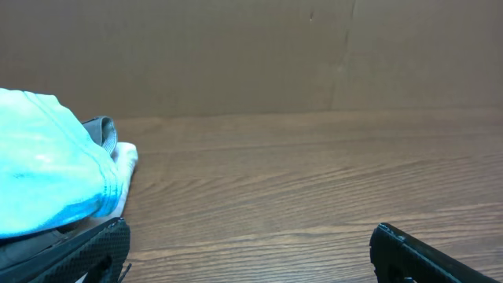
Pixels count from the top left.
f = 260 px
**Can you tell how far the fabric at (61, 183) is from the camera?**
8.0 inches

**Does the fabric at (61, 183) lie on the left-hand or right-hand side of the gripper?**
left

